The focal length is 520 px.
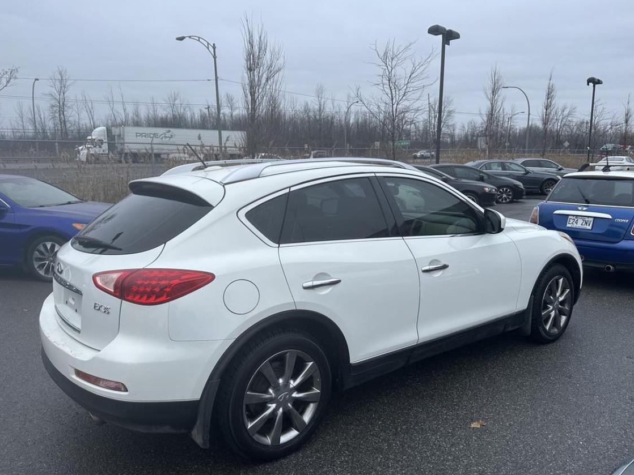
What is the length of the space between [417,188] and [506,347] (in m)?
1.88

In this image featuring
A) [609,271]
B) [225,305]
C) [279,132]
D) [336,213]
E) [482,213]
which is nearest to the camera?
[225,305]

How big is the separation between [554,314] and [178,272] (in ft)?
12.0

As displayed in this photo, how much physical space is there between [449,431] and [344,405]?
758mm

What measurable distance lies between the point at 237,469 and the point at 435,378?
1808mm

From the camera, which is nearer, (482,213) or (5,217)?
(482,213)

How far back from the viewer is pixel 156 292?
8.62ft

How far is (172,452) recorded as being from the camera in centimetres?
317

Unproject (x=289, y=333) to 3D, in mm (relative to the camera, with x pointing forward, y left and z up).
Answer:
(2973, 156, -543)

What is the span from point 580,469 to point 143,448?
2.55 m

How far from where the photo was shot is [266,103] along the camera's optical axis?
13.7m

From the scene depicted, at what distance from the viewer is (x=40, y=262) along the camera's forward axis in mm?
7345

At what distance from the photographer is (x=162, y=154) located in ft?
53.7

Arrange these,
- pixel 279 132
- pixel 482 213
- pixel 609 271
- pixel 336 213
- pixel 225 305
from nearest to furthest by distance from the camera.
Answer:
1. pixel 225 305
2. pixel 336 213
3. pixel 482 213
4. pixel 609 271
5. pixel 279 132

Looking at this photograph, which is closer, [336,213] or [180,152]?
[336,213]

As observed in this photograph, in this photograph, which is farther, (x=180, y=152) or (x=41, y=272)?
(x=180, y=152)

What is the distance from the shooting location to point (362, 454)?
3.12m

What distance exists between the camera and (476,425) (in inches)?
135

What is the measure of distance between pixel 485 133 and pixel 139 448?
42.4 m

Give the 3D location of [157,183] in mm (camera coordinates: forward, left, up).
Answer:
(3309, 1013, 342)

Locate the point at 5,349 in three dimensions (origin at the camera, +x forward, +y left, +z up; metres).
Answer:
(4.79, 2.86, -1.02)

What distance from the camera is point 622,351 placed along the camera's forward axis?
4.72m

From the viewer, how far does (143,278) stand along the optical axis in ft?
8.69
